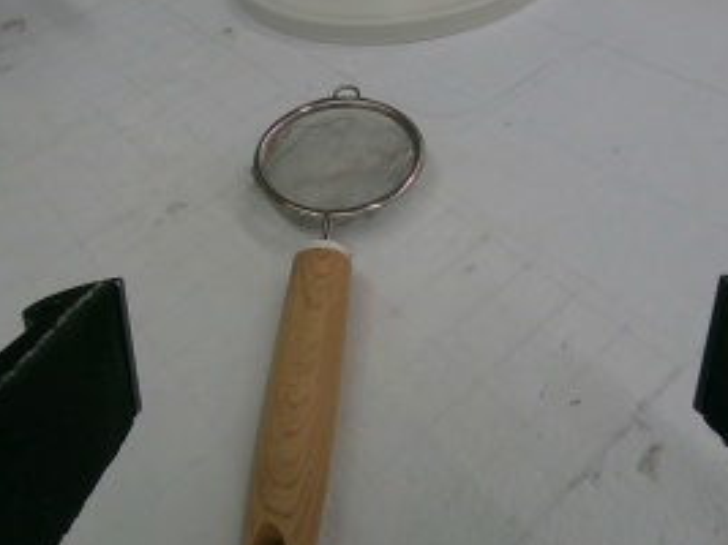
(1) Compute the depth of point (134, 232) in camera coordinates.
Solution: 242 mm.
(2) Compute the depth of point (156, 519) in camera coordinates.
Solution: 165 mm.
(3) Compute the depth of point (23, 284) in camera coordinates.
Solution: 231 mm.
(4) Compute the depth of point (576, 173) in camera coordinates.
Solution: 235 mm.
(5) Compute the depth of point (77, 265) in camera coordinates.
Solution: 234 mm.
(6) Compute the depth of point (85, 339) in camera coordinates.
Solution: 80 mm.
